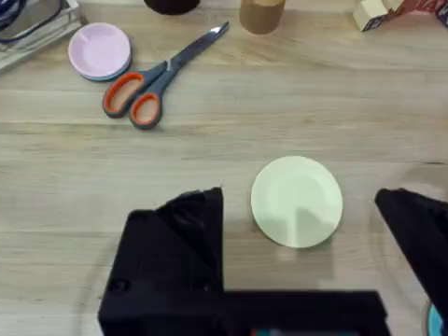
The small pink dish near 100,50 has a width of 3 in.
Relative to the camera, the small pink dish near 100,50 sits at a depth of 18 in.
